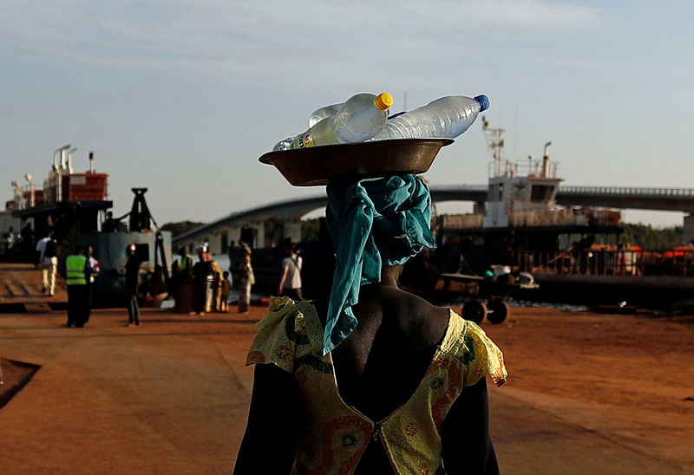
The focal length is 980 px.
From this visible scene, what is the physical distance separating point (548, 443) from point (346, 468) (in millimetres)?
5995

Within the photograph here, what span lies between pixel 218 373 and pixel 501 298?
12826 mm

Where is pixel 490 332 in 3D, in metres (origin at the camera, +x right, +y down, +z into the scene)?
(3.16, 2.09, 21.53)

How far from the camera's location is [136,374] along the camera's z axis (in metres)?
11.6

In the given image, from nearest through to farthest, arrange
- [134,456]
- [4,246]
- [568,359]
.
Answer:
[134,456] → [568,359] → [4,246]

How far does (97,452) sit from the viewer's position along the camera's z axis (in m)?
7.52

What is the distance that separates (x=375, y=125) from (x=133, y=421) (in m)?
6.88

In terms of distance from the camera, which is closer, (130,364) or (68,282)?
(130,364)

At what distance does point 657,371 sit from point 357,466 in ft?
43.8

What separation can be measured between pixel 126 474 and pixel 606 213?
5239cm

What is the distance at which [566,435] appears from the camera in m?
8.38

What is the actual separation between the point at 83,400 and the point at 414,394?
7989 millimetres

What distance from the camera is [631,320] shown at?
26891 millimetres

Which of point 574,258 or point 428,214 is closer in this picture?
point 428,214

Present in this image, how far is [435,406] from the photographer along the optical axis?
235cm

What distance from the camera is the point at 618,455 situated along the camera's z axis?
761cm

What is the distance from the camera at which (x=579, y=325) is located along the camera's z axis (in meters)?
24.6

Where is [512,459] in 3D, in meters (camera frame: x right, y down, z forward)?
(1.23, 1.65, 7.28)

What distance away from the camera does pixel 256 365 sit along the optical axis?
231cm

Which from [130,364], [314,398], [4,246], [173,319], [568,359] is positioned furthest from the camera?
[4,246]

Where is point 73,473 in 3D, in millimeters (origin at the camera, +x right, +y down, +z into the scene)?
(-1921, 1659, 6875)

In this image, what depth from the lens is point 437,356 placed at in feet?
7.72

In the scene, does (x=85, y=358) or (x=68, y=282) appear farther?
(x=68, y=282)
